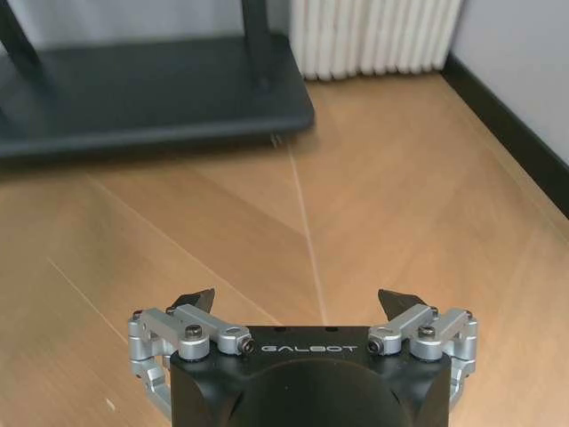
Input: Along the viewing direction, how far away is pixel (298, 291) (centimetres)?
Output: 48.8
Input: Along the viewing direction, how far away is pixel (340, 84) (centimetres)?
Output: 88.2
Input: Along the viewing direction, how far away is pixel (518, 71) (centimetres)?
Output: 67.1
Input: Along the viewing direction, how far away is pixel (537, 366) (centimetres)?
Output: 41.6
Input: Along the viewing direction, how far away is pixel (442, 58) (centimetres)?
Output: 85.5
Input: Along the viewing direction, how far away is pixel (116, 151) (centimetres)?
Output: 61.2
